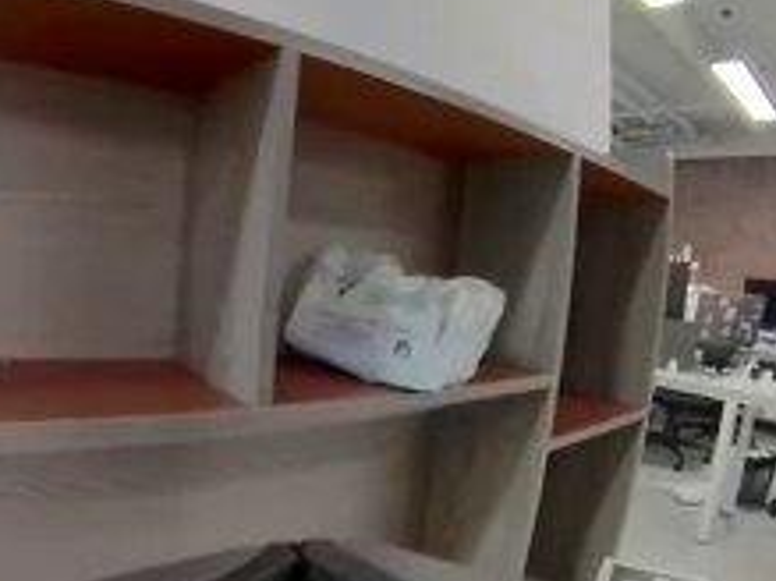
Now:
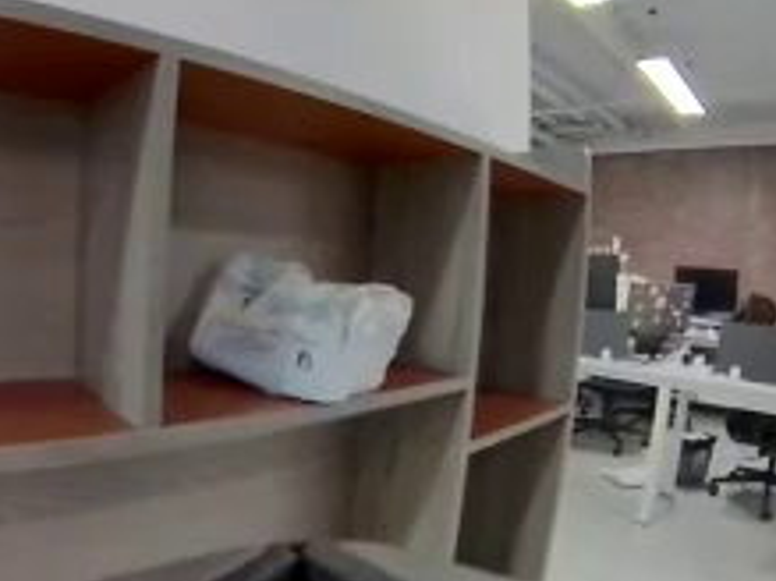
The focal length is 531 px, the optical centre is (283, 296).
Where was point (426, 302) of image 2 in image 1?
[515, 299]
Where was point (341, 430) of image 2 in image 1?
[423, 423]
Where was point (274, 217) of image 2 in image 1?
[366, 211]
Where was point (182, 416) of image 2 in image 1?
[287, 397]
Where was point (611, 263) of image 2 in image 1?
[683, 272]
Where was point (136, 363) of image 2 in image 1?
[248, 343]
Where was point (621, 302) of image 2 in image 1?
[690, 313]
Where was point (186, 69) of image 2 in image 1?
[301, 60]
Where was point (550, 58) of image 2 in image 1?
[622, 60]
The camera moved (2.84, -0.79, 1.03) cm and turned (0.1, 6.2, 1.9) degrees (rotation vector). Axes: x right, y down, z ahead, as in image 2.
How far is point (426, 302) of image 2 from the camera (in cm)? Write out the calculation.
In image 1: (515, 299)
Lens distortion: too large to triangulate
Depth by eye ≈ 50.5 cm
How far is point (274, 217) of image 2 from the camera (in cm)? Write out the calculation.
In image 1: (366, 211)
Lens distortion: small
With the camera's turn undone = (366, 211) rotated by (-0.1, -6.2, -1.9) degrees = (305, 211)
Shift in x = 305 - 274 = 31 px
Pixels from centre = 305 - 283 = 22 px
Depth = (focal length * move right - pixels from centre * move ahead) / shift = (531 * 2.84 - 22 * 1.03) / 31 = (1508.04 - 22.66) / 31 = 1485.38 / 31 = 47.9 cm
